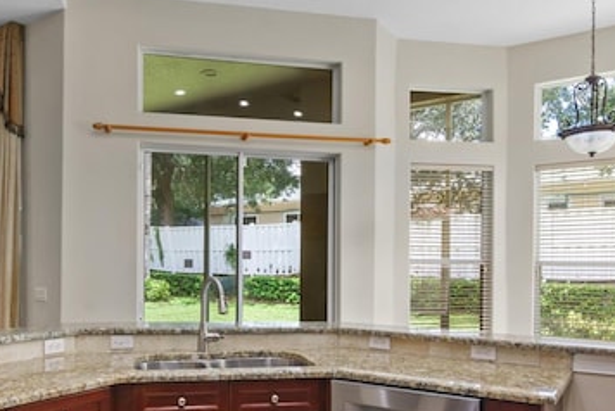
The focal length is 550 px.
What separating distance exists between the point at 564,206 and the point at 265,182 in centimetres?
286

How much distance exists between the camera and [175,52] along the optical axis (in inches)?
166

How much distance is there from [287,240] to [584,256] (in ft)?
9.18

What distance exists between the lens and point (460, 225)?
17.8ft

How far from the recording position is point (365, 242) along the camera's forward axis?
4490mm

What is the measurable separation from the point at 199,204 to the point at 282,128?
0.89 meters

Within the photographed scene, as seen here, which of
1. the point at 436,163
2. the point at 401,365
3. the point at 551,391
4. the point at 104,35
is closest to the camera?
the point at 551,391

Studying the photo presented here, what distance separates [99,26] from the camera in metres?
3.97

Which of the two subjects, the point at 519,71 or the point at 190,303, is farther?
the point at 519,71

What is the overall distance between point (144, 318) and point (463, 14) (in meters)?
3.57

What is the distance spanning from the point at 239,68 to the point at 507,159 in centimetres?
276

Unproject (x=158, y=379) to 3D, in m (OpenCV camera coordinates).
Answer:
(-0.66, 0.77, 2.31)

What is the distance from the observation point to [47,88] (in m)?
3.92

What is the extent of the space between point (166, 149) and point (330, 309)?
1.84 metres

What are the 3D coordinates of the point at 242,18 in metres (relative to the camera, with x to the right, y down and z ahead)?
(-0.52, -1.45, 4.33)

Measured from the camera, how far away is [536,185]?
213 inches

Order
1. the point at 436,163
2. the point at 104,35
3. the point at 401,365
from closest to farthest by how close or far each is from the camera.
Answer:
the point at 401,365 < the point at 104,35 < the point at 436,163

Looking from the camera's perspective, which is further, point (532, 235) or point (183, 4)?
point (532, 235)

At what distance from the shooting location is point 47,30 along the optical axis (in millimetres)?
3951

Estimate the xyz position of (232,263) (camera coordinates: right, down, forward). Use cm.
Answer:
(-61, 47, 432)

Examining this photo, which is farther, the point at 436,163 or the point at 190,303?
the point at 436,163

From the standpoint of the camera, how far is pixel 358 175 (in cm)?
451

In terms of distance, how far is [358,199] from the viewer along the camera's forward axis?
449cm
